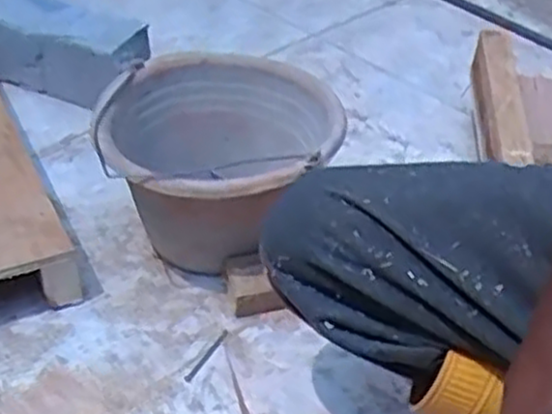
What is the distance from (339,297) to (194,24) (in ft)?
2.674

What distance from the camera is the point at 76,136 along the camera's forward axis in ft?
3.364

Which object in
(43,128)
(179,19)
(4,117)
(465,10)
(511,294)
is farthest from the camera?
(465,10)

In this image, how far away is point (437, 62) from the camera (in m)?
1.248

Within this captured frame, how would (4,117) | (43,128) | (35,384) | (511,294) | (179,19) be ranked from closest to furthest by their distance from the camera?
(511,294) → (35,384) → (4,117) → (43,128) → (179,19)

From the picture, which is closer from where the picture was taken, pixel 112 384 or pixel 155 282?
pixel 112 384

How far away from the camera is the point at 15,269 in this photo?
0.748 meters

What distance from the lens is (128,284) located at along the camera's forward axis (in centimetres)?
82.4

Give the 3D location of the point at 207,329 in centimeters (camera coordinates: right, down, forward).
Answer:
(-7.0, 12.6, 78.6)

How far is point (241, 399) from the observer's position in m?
0.719

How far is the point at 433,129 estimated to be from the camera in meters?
1.095

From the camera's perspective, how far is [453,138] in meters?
1.078

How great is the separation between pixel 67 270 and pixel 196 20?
615mm

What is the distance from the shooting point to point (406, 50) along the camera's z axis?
1.268 metres

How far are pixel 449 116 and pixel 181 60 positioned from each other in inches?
17.08

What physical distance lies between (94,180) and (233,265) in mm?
247

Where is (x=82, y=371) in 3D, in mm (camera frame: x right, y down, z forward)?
(-181, 154, 711)

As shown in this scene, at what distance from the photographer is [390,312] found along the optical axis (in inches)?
21.19

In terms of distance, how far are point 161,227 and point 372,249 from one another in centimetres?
34.9

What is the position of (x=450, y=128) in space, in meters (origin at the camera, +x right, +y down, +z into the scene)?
(0.245, -0.110, 1.095)

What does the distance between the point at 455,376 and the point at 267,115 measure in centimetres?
42.4

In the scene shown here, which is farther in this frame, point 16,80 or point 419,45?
point 419,45

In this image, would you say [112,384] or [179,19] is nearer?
[112,384]
